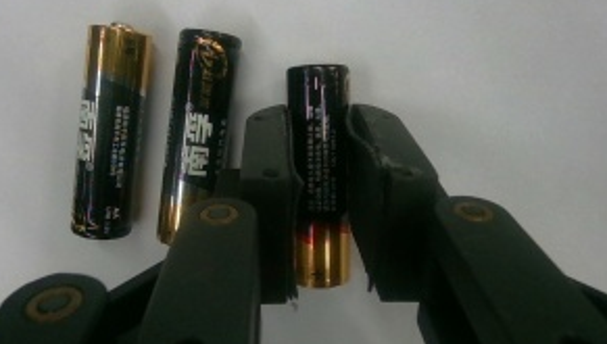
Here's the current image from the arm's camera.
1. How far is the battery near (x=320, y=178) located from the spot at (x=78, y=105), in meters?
0.066 m
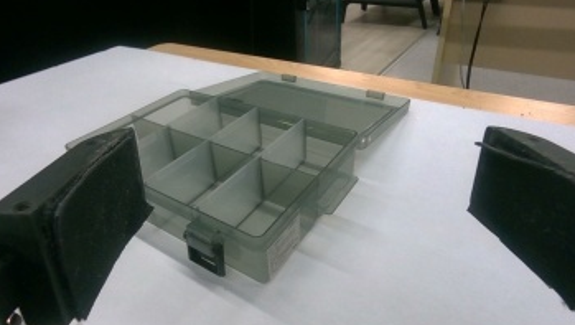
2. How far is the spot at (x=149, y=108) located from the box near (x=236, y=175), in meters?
0.149 m
